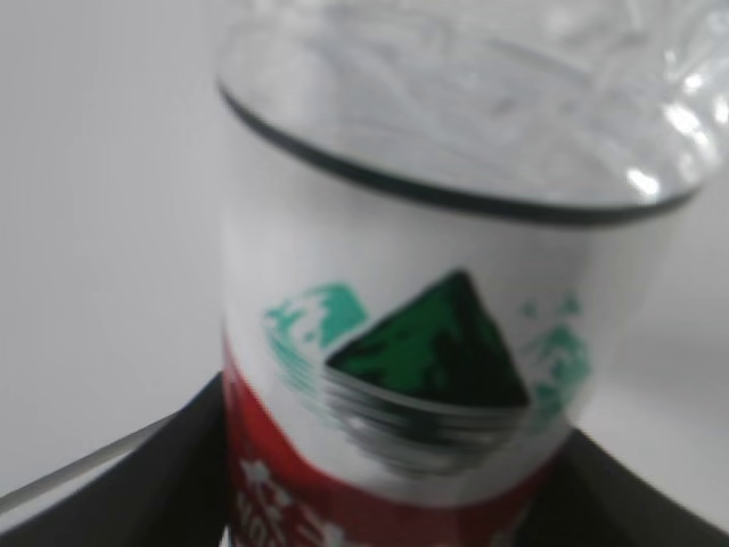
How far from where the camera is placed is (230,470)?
103 millimetres

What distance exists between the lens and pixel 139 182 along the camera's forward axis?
0.927 ft

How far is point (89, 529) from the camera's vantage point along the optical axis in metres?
0.067

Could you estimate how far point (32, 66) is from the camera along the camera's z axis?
258mm

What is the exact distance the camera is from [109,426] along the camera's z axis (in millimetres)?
270

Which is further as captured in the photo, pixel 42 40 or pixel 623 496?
pixel 42 40

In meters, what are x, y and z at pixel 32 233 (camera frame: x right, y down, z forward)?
(-0.150, -0.010, 0.255)

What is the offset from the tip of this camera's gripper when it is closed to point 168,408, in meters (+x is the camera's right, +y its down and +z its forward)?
(-0.102, 0.046, 0.166)

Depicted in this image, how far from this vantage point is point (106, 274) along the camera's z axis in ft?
0.893

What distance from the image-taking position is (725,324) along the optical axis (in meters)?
0.175

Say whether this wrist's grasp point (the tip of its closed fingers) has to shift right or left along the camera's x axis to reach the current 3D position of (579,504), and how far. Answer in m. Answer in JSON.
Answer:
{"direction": "right", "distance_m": 0.028}

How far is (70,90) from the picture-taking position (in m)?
0.267

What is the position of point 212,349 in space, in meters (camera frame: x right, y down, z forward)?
(-0.081, 0.051, 0.301)

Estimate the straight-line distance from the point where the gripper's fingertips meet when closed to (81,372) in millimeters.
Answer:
198

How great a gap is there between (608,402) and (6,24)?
30.3cm

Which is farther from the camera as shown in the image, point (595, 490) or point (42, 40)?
point (42, 40)

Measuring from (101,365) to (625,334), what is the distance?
230mm

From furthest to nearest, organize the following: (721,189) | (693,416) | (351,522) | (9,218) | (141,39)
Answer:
1. (141,39)
2. (9,218)
3. (693,416)
4. (721,189)
5. (351,522)

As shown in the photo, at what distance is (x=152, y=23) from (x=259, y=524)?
277mm

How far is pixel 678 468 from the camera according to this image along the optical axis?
20.4cm

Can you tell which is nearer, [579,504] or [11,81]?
[579,504]

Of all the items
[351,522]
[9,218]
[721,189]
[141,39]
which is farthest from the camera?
[141,39]

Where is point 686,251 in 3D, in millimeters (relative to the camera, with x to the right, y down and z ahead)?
(101, -1, 178)

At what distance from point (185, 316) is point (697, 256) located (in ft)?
0.758

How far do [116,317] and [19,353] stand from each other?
0.138 feet

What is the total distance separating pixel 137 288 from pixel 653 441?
0.236 metres

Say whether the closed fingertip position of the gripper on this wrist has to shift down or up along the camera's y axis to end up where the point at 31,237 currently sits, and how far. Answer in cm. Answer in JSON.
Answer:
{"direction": "up", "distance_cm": 3.9}
